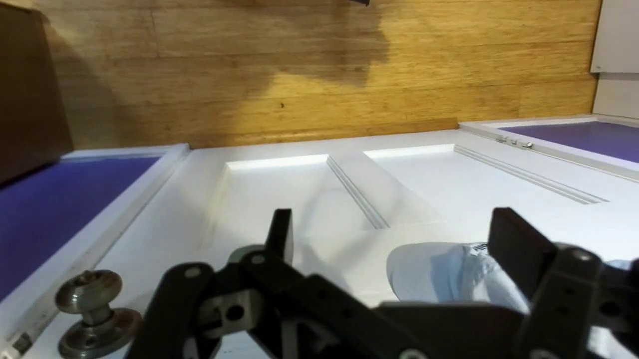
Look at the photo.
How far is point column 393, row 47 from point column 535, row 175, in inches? 21.8 inches
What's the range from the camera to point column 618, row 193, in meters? 0.612 meters
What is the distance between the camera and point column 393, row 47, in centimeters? 106.4 centimeters
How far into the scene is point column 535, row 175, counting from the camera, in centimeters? 72.0 centimeters
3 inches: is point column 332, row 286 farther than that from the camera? Yes
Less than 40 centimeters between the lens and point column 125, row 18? No
